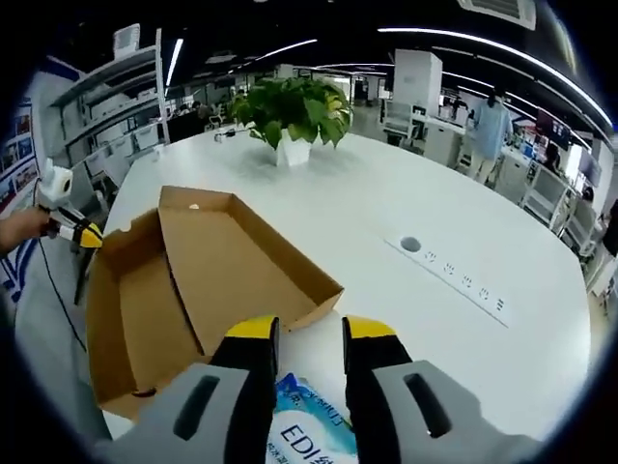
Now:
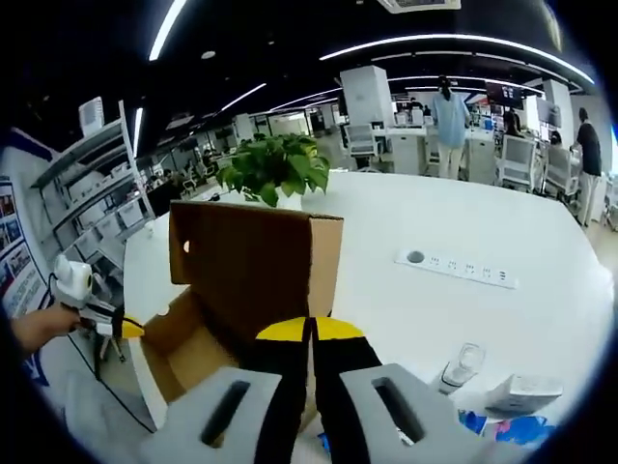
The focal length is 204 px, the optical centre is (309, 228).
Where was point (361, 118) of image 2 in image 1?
[405, 99]
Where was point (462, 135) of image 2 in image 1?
[498, 146]
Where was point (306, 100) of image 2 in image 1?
[355, 66]
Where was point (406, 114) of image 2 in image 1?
[450, 110]
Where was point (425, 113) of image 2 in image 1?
[469, 116]
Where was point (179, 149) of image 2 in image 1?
[214, 85]
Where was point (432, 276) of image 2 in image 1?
[422, 274]
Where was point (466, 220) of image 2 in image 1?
[480, 228]
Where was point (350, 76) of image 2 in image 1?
[404, 56]
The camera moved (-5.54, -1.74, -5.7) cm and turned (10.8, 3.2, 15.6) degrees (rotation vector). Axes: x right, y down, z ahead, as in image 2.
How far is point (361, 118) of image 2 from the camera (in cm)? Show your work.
Match in image 1: (405, 99)
Lens distortion: too large to triangulate
Depth by eye ≈ 460.6 cm
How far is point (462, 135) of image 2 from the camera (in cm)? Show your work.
Match in image 1: (498, 146)
Lens distortion: too large to triangulate
Depth by eye ≈ 166.9 cm
